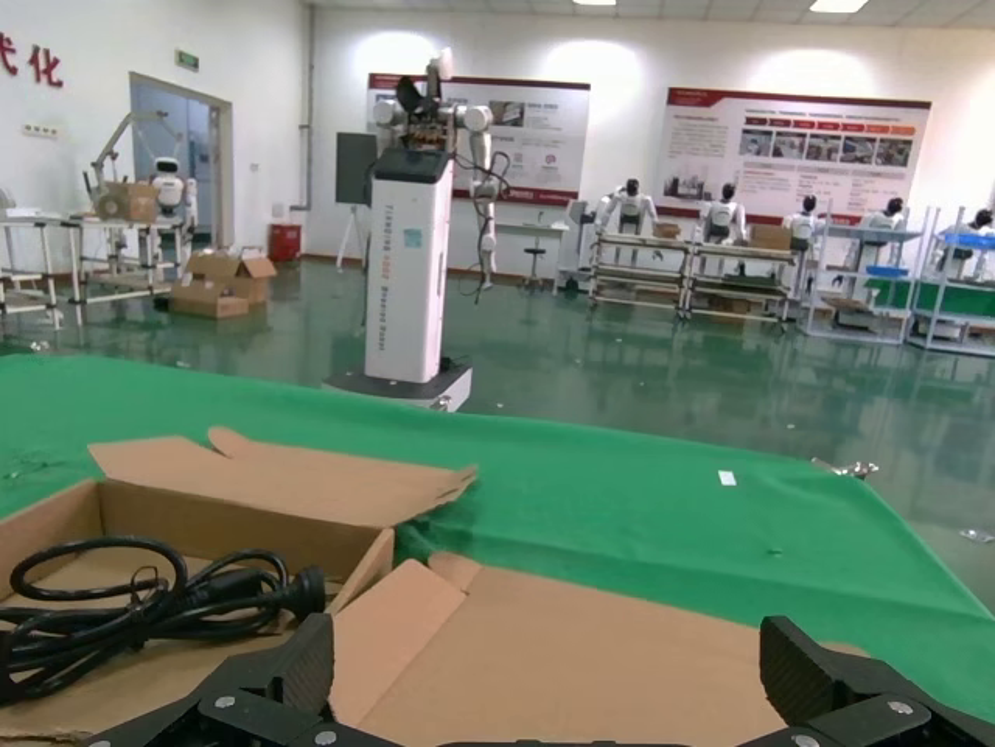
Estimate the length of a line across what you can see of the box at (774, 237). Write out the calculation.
True size ≈ 34.9 cm
Endpoints: (751, 235), (791, 240)
Size in pixels = sqrt((791 - 751)^2 + (240 - 235)^2) = 40 px
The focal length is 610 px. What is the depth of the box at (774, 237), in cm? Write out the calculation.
Distance = focal length * true size / size in pixels = 610 * 34.9 / 40 = 532.2 cm
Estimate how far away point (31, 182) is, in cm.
453.5
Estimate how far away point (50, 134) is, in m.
4.592
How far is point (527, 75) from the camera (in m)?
6.126
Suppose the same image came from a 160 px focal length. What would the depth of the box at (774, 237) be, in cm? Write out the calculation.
Distance = focal length * true size / size in pixels = 160 * 34.9 / 40 = 139.6 cm
